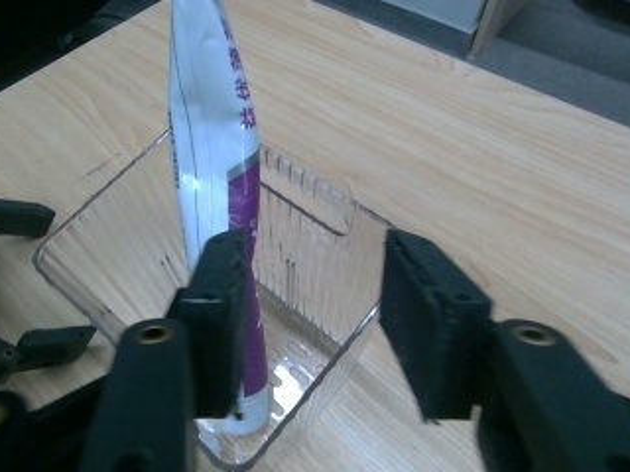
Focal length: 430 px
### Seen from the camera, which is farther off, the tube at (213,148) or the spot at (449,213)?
the spot at (449,213)

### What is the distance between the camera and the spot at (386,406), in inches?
~8.9 in

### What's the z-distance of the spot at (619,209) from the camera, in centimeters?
~29.8 cm

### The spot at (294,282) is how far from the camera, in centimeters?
~22.1 cm

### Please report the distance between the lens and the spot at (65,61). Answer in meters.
~0.381 m

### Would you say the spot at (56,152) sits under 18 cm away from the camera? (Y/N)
N

